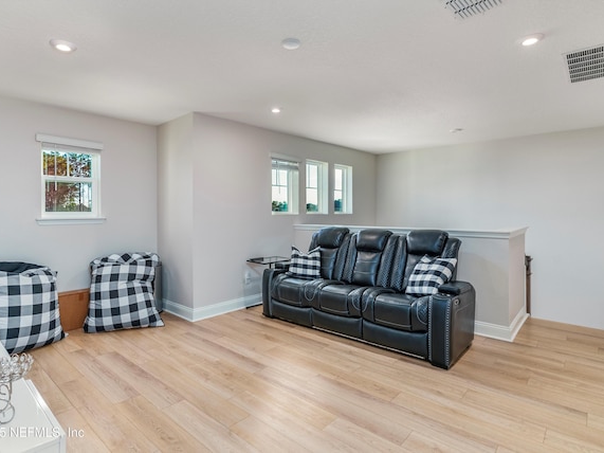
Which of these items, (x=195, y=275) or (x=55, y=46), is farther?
(x=195, y=275)

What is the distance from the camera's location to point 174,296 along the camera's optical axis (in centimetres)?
455

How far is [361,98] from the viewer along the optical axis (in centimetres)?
363

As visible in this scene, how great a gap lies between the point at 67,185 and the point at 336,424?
3.92 meters

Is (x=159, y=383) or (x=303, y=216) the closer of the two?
(x=159, y=383)

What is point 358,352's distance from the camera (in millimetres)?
3274

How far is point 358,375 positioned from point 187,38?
280cm

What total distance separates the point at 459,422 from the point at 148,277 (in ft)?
11.6

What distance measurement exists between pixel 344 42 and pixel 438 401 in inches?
101

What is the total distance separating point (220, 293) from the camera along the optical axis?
4.50 meters

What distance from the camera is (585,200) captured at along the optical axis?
4713 mm

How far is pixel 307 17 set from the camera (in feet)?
6.99

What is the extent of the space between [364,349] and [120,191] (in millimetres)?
3495

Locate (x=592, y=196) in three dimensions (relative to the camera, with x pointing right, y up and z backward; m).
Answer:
(3.90, 0.40, -4.66)

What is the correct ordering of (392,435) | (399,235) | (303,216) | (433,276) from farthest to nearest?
(303,216) → (399,235) → (433,276) → (392,435)

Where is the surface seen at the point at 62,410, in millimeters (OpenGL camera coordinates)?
(-1559, -1198, -2302)

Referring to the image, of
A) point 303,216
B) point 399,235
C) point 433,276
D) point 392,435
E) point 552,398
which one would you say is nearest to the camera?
point 392,435

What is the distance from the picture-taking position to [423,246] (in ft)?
12.2

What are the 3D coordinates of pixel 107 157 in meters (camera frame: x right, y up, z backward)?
(-2.38, 0.85, -4.32)

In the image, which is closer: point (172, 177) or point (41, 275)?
point (41, 275)

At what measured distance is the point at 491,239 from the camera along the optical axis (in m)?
3.61

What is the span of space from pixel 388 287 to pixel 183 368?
2197mm

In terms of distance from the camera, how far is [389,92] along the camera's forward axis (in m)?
3.43
